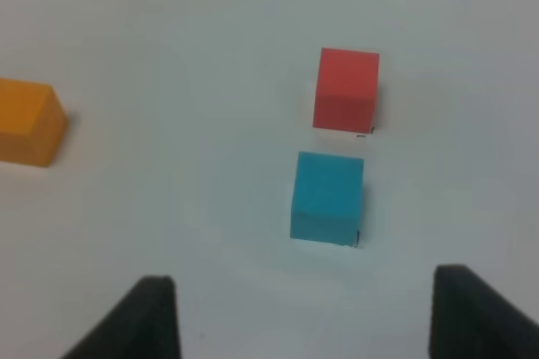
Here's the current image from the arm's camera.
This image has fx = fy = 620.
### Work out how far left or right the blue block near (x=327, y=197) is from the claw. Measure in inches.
1.3 in to the right

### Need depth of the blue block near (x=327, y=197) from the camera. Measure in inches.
about 14.5 in

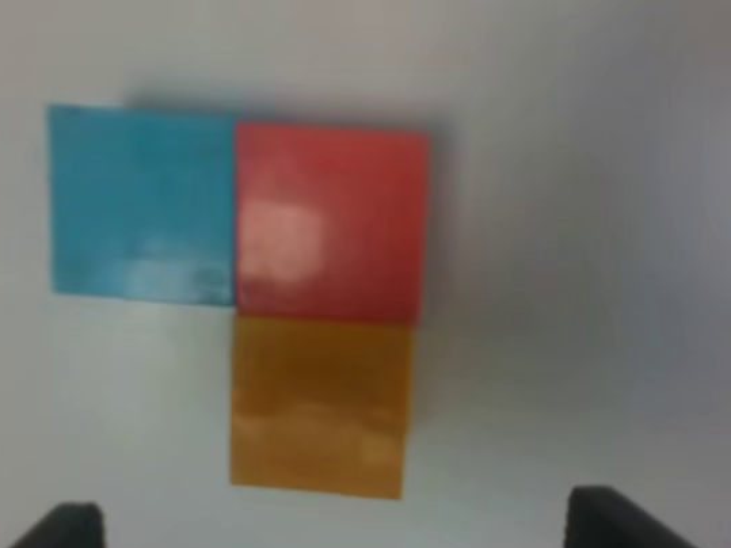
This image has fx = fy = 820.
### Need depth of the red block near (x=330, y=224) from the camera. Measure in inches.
about 7.0 in

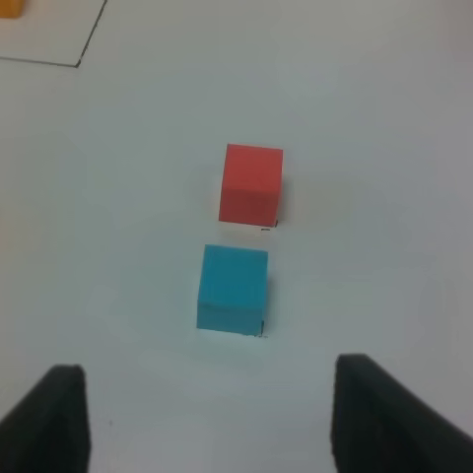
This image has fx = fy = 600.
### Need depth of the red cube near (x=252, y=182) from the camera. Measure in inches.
about 16.2 in

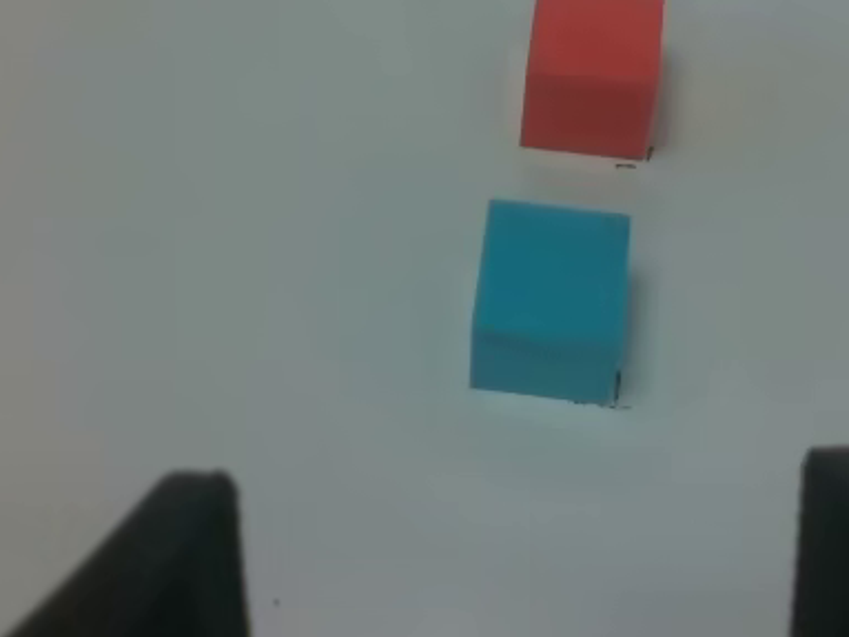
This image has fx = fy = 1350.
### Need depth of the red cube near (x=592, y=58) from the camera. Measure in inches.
about 16.2 in

